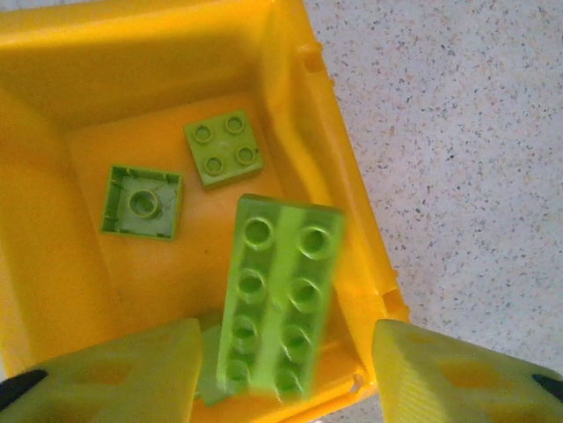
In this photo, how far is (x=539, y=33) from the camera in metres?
0.24

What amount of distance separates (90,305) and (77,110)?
0.273 ft

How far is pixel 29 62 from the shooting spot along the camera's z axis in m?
0.11

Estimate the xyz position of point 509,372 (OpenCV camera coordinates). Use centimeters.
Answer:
(4.2, 3.0, 6.3)

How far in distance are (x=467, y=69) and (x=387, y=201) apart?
0.11m

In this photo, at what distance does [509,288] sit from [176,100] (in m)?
0.23

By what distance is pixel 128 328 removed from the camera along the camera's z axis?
16.9 centimetres

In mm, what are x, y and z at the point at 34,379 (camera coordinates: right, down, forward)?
(-44, 30, 61)

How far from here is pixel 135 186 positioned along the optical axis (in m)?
0.16

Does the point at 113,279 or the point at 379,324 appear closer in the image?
the point at 379,324

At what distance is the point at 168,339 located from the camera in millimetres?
76

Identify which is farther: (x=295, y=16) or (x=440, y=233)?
(x=440, y=233)

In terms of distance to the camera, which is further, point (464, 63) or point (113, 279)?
point (464, 63)

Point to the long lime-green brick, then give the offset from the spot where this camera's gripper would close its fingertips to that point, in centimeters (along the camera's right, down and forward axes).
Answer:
(278, 303), offset (-0.2, -0.8, 0.3)

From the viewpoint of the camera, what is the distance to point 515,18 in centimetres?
23.6

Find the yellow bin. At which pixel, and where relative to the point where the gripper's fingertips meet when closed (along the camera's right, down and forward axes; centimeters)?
[44,247], offset (-8.5, -2.1, 2.7)

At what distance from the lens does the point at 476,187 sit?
0.22 meters

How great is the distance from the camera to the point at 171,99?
166 millimetres
